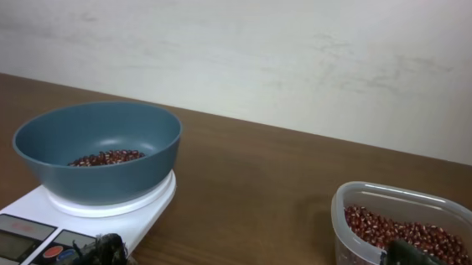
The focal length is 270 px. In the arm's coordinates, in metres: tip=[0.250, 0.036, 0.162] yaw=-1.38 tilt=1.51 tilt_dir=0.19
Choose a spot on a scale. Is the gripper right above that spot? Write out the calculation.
Scale: pixel (38, 226)
Going straight down, the gripper lands: below the image
Error right in the image ~ -0.215 m
Error up in the image ~ 0.141 m
Image right, in the arm's axes = (cos(yaw), sin(yaw)) = (cos(-1.38), sin(-1.38)) = (0.190, -0.982)
Image up, in the arm's axes = (-sin(yaw), cos(yaw)) = (0.982, 0.190)
Move = error right * image right + error up * image up = -0.215 * (0.190, -0.982) + 0.141 * (0.982, 0.190) = (0.098, 0.238) m
Goal = tip + move = (0.250, 0.036) + (0.098, 0.238) = (0.348, 0.274) m
Length of the move = sqrt(0.098**2 + 0.238**2) = 0.257 m
Lined up (within 0.02 m)? 0.257 >= 0.02, so no
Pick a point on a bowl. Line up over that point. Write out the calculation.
Bowl: pixel (80, 130)
Going straight down, the gripper lands: below the image
Error right in the image ~ -0.231 m
Error up in the image ~ 0.263 m
Image right, in the arm's axes = (cos(yaw), sin(yaw)) = (cos(-1.38), sin(-1.38)) = (0.190, -0.982)
Image up, in the arm's axes = (-sin(yaw), cos(yaw)) = (0.982, 0.190)
Move = error right * image right + error up * image up = -0.231 * (0.190, -0.982) + 0.263 * (0.982, 0.190) = (0.214, 0.277) m
Goal = tip + move = (0.250, 0.036) + (0.214, 0.277) = (0.464, 0.313) m
Length of the move = sqrt(0.214**2 + 0.277**2) = 0.350 m
Lined up to begin with (within 0.02 m)? 0.350 >= 0.02, so no
